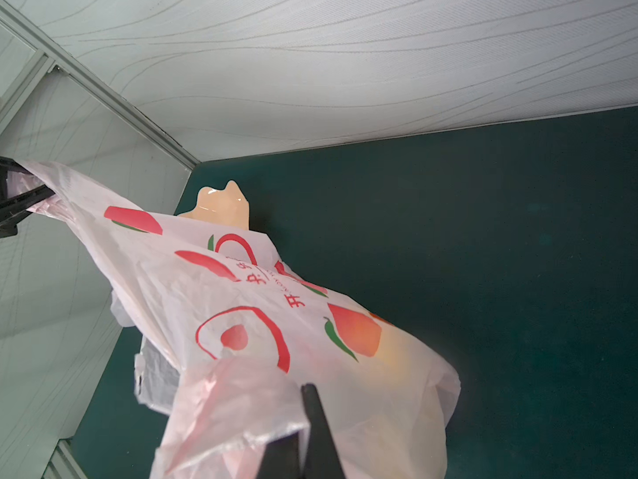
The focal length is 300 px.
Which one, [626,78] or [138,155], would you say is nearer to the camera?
[626,78]

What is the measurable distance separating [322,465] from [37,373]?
33.37 inches

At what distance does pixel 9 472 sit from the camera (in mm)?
577

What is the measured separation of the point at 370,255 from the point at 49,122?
71.2 centimetres

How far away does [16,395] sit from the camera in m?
0.576

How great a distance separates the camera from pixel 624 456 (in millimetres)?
288

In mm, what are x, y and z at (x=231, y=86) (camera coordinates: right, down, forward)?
(-171, -279, 558)

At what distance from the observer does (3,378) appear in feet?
1.831

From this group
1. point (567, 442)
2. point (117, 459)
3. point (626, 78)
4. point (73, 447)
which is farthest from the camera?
point (73, 447)

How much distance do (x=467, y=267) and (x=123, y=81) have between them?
760mm

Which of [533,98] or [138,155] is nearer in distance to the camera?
[533,98]

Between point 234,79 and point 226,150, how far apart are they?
25.4cm

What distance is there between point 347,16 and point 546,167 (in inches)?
12.95

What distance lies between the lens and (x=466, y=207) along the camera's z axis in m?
0.451

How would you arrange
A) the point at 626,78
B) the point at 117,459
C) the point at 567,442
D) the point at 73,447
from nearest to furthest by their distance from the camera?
the point at 567,442
the point at 626,78
the point at 117,459
the point at 73,447

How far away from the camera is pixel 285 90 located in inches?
21.04

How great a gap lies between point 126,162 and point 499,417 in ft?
2.843

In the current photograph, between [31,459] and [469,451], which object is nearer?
[469,451]

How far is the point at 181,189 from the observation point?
84.8 centimetres

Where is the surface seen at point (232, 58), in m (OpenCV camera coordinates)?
(-0.151, -0.294, 0.497)

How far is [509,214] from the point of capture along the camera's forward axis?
1.379ft

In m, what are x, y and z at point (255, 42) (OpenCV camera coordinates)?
(-0.102, -0.293, 0.456)

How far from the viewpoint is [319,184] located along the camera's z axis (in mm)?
616
